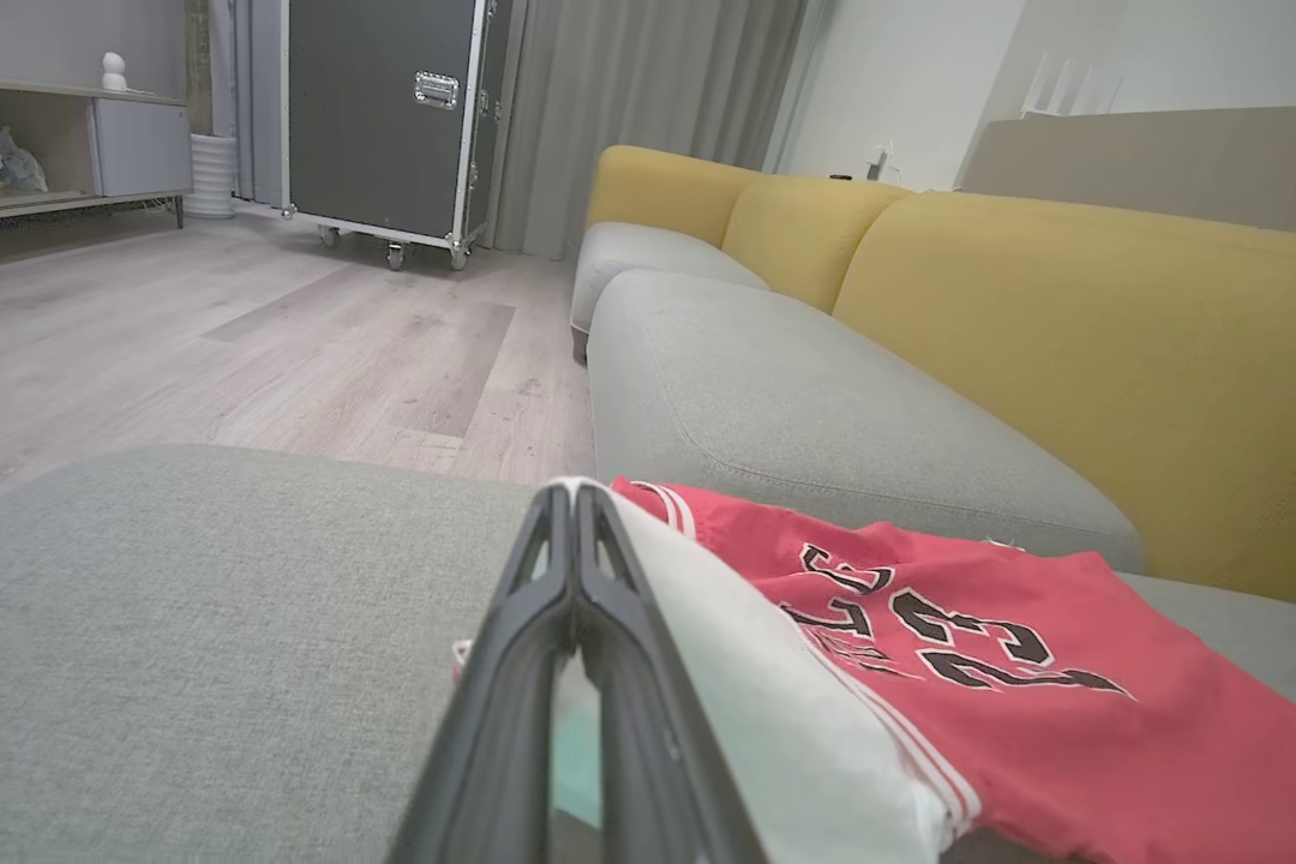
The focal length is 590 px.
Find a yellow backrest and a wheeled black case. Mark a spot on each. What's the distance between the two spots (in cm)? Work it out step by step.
Yellow backrest: pixel (1062, 336), depth ≈ 82.9 cm
Wheeled black case: pixel (389, 113), depth ≈ 217.6 cm
Gap in the image plane ≈ 178.4 cm
Depth gap = 217.6 - 82.9 = 134.7 cm
Total distance = √(gap in the image plane² + depth gap²) = √(178.4² + 134.7²) = 223.5 cm
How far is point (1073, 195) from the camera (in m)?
1.208
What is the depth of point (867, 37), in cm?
225.0
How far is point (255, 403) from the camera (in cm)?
118.4
